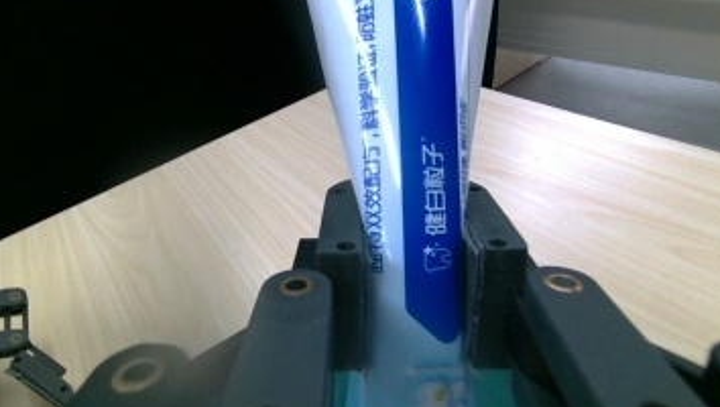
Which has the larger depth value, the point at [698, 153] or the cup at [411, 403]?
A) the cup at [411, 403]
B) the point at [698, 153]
B) the point at [698, 153]
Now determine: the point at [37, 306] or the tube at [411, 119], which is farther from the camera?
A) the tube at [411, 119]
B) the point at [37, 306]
B) the point at [37, 306]
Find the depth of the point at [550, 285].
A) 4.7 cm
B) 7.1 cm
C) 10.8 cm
B) 7.1 cm
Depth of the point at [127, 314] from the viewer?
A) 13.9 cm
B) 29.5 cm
B) 29.5 cm
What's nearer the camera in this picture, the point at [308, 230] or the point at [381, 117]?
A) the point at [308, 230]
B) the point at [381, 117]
B) the point at [381, 117]
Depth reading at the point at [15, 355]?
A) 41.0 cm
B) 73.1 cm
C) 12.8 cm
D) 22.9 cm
D) 22.9 cm
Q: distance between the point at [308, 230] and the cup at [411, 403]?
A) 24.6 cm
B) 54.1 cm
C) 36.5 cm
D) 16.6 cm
A) 24.6 cm
